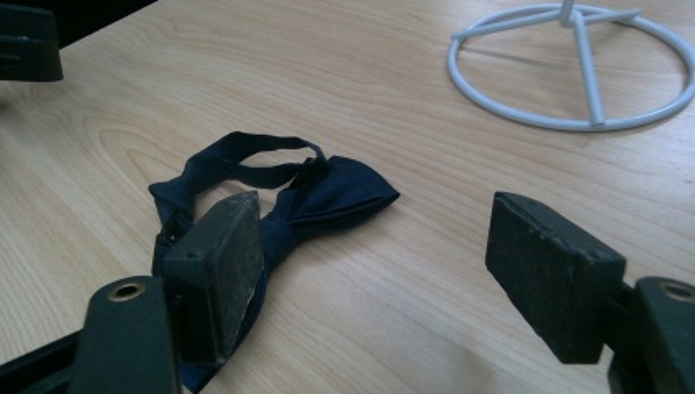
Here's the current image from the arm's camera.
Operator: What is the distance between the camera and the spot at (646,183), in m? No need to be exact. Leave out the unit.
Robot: 0.16
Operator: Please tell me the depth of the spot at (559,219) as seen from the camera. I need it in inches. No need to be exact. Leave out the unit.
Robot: 3
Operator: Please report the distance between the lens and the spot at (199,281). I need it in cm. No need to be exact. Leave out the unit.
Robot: 7
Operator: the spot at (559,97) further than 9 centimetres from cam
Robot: yes
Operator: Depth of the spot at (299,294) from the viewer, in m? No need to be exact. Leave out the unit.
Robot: 0.15
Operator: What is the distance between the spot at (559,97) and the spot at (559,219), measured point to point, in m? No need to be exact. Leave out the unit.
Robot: 0.15
